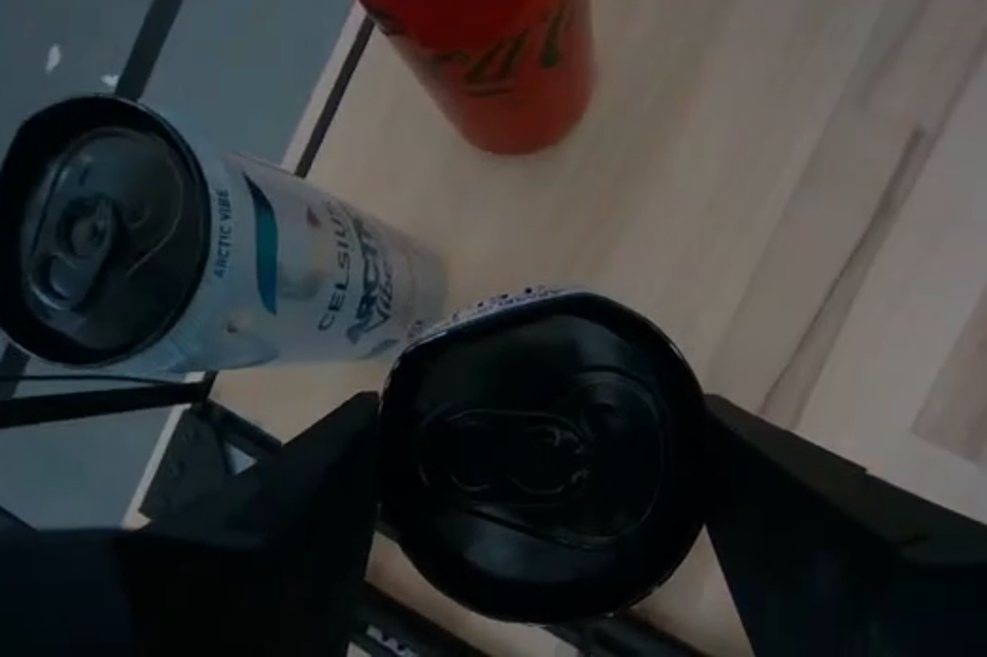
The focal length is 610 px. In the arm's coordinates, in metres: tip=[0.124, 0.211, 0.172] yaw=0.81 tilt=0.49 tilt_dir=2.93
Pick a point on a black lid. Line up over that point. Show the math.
Black lid: at (538, 448)
Where the gripper would land: (553, 428)
Offset right in the picture ~ -0.001 m
Offset up in the picture ~ -0.002 m
Picture right, in the arm's axes = (cos(yaw), sin(yaw)) = (cos(0.81), sin(0.81)) = (0.689, 0.724)
Picture up, in the arm's axes = (-sin(yaw), cos(yaw)) = (-0.724, 0.689)
Move = offset right * picture right + offset up * picture up = -0.001 * (0.689, 0.724) + (-0.002) * (-0.724, 0.689) = (0.001, -0.002) m
New position = tip + move = (0.124, 0.211) + (0.001, -0.002) = (0.125, 0.209) m
Length of the move = sqrt(0.001**2 + (-0.002)**2) = 0.002 m
Lined up before the move (within 0.02 m)? 0.002 < 0.02, so yes
